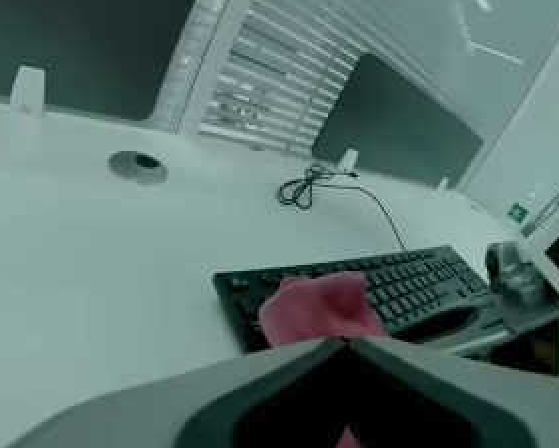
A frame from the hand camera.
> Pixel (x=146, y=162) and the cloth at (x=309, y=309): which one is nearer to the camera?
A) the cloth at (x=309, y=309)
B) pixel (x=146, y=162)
A
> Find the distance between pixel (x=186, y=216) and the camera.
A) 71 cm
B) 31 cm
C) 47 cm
B
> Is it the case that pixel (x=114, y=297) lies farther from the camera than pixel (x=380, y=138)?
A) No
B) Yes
A
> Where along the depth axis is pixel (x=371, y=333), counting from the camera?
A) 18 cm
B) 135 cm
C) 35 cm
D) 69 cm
A
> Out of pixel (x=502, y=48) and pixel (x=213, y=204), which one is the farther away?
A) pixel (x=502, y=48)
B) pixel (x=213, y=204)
A
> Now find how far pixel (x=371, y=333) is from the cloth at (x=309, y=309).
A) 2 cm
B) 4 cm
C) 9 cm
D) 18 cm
B
